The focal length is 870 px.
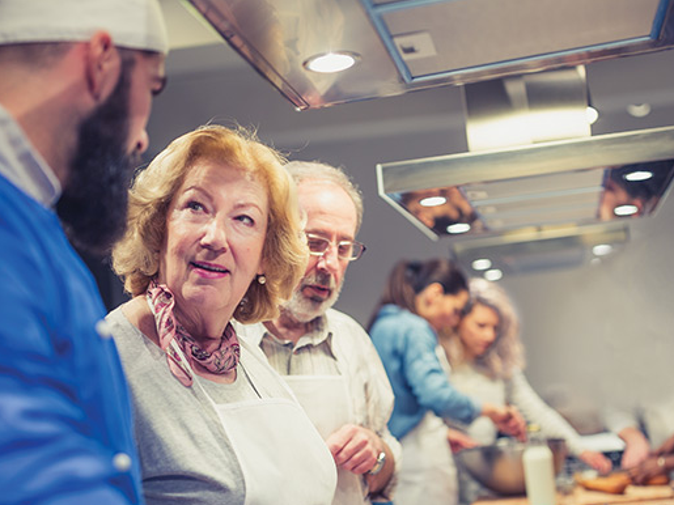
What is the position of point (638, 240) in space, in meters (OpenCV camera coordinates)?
(1.70, -0.07, 4.89)

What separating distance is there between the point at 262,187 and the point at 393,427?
1.78 meters

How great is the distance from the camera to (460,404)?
8.99 ft

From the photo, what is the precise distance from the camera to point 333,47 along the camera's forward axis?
117 cm

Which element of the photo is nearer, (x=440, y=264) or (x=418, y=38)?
(x=418, y=38)

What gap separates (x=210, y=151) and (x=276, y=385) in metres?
0.36

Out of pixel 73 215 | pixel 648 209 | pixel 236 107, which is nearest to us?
pixel 73 215

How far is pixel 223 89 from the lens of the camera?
421 centimetres

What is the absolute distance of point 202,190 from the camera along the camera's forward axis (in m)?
1.19

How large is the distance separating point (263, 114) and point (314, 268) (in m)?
2.79

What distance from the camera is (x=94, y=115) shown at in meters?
0.75

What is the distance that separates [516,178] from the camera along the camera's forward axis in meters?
1.76

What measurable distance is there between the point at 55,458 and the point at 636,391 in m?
4.56

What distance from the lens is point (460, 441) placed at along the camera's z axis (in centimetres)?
314

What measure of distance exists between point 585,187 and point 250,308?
960 mm

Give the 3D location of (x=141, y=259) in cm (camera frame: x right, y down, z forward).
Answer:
(-27, 1, 122)

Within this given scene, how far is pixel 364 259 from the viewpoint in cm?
484

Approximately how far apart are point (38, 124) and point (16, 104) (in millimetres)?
24

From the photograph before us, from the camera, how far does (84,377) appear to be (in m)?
0.68

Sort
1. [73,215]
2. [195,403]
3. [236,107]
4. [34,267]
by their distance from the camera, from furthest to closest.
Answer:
[236,107], [195,403], [73,215], [34,267]

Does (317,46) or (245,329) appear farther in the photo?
(245,329)

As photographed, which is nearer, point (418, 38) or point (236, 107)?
point (418, 38)

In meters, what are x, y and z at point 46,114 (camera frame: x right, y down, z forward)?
(-0.24, -0.12, 0.72)
